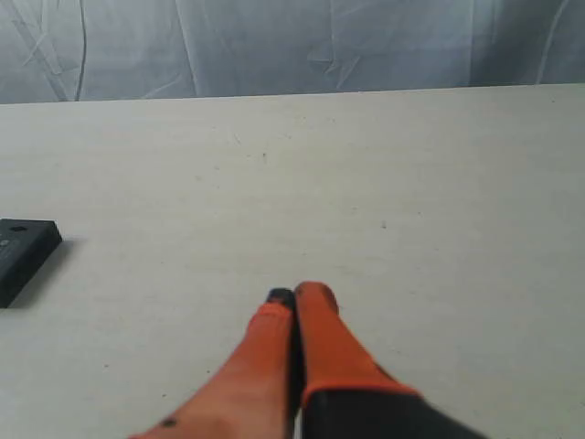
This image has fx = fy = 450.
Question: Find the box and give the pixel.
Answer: [24, 252]

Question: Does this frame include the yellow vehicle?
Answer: No.

